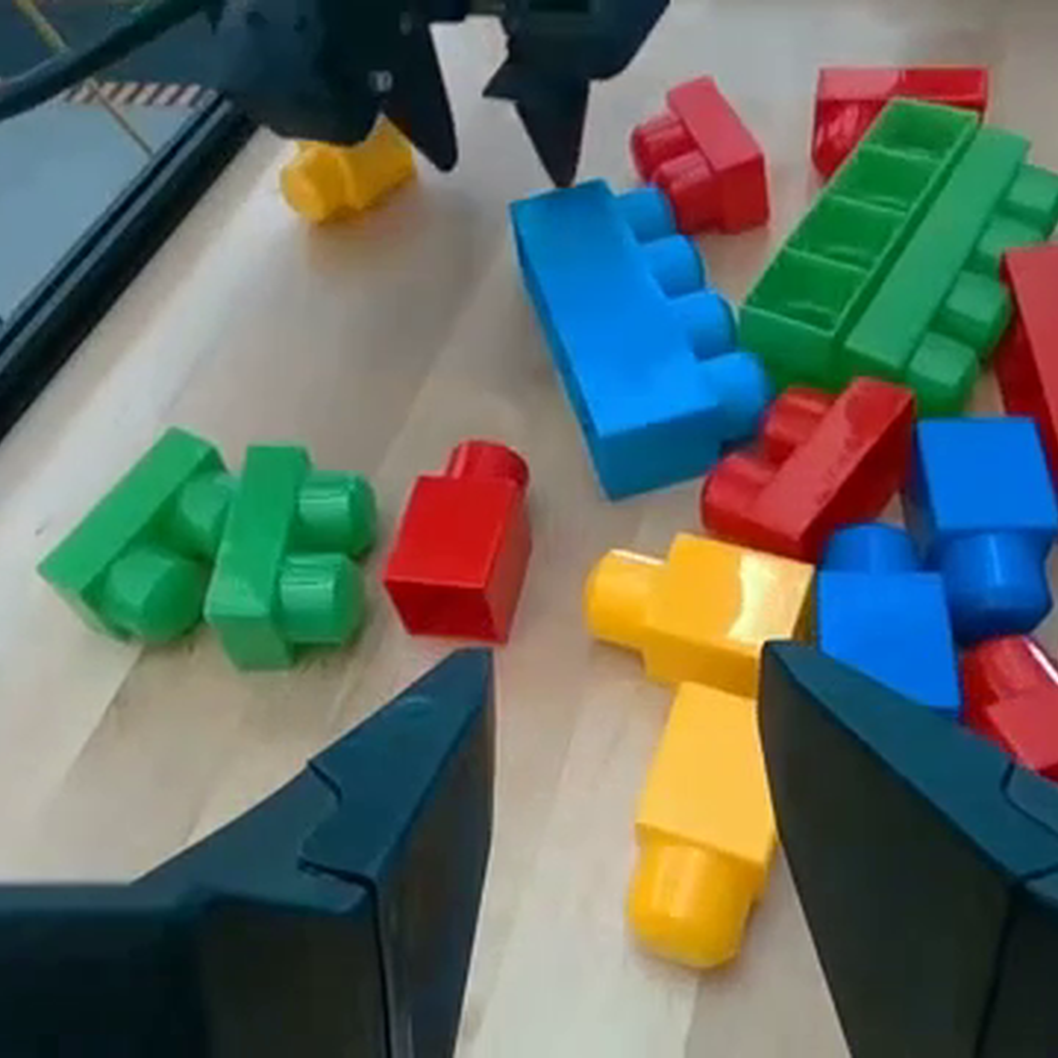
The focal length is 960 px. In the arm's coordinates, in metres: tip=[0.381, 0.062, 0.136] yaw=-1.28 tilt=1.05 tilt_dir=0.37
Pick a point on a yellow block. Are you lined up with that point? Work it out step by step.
Yellow block: at (706, 733)
Going straight down, the gripper lands at: (664, 1019)
Gap right in the image ≈ 0.016 m
Gap up in the image ≈ 0.054 m
Image right, in the arm's axes = (cos(yaw), sin(yaw)) = (cos(-1.28), sin(-1.28)) = (0.287, -0.958)
Image up, in the arm's axes = (-sin(yaw), cos(yaw)) = (0.958, 0.287)
Move = gap right * image right + gap up * image up = 0.016 * (0.287, -0.958) + 0.054 * (0.958, 0.287) = (0.056, 0.000) m
Target = tip + move = (0.381, 0.062) + (0.056, 0.000) = (0.437, 0.062) m
Distance to move = sqrt(0.056^2 + 0.000^2) = 0.056 m
Lined up (within 0.02 m)? 0.056 >= 0.02, so no
